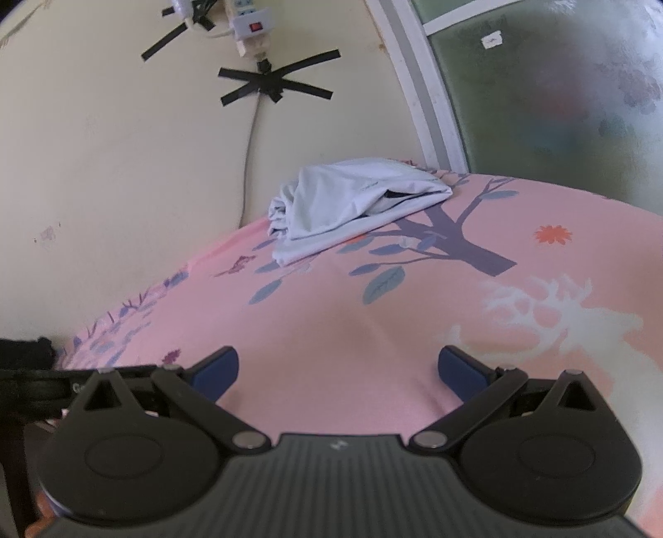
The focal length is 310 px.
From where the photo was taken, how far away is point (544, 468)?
0.131 ft

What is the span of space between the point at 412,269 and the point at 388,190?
0.492ft

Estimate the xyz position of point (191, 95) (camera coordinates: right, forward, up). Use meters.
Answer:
(-0.265, 0.433, 0.321)

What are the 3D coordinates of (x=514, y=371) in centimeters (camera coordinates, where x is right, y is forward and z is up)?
(5.6, 8.4, -3.1)

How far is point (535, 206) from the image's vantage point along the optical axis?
0.830 feet

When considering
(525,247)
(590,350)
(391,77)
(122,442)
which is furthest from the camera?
(391,77)

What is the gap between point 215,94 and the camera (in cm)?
44.8

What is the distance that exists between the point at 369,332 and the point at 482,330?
0.073 meters

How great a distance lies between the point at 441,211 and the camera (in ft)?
1.062

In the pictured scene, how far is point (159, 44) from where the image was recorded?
0.370 metres

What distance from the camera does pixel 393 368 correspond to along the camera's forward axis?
0.545ft

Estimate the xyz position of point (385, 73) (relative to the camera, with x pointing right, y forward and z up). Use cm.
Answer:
(9.4, 53.7, 42.2)

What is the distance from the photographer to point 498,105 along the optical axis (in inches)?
15.63

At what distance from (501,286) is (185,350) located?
28.0 cm

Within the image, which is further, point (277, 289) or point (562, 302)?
point (277, 289)

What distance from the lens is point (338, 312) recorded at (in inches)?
9.16

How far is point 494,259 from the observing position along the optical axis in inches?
8.39

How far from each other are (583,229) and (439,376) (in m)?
0.181

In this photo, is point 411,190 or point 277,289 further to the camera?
point 411,190

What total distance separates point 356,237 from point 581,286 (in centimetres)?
24.6

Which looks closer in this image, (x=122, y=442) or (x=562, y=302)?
(x=122, y=442)

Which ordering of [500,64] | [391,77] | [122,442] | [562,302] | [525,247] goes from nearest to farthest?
[122,442] < [562,302] < [525,247] < [500,64] < [391,77]

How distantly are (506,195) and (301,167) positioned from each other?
1.247ft
